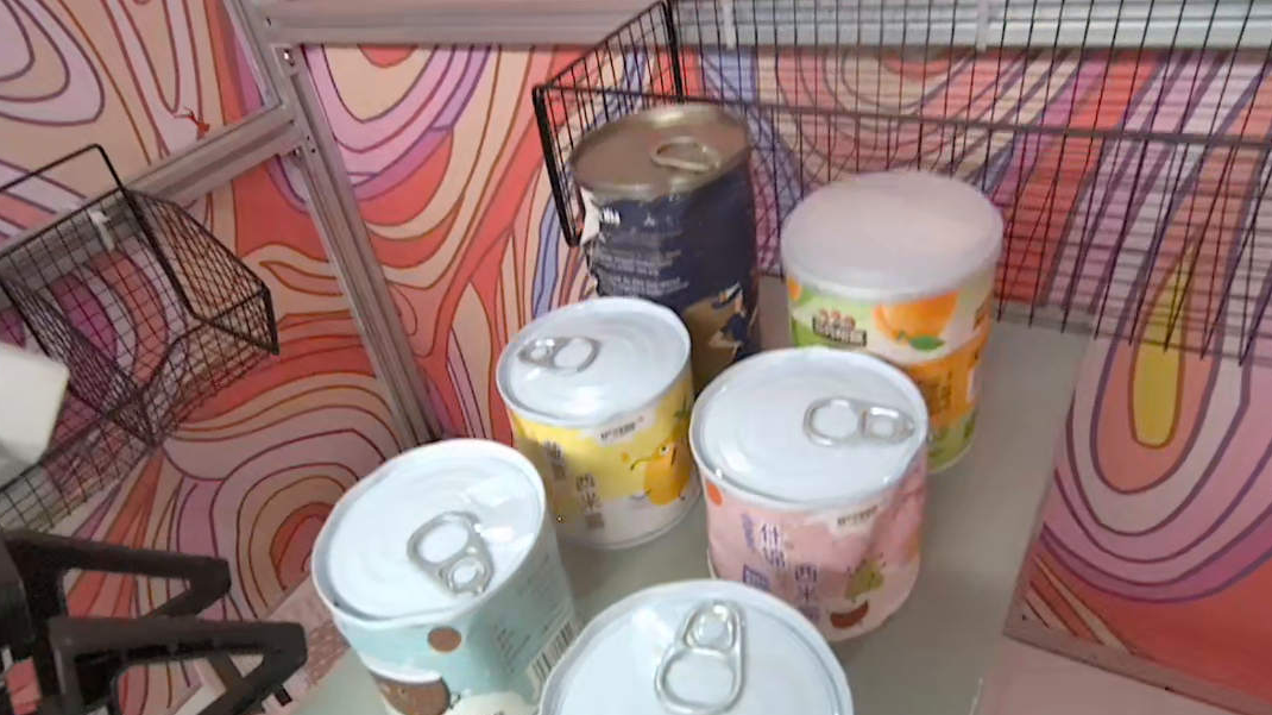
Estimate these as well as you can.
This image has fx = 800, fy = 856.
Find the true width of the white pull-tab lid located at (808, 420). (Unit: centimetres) 7.4
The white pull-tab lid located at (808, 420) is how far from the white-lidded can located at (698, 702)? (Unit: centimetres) 10.2
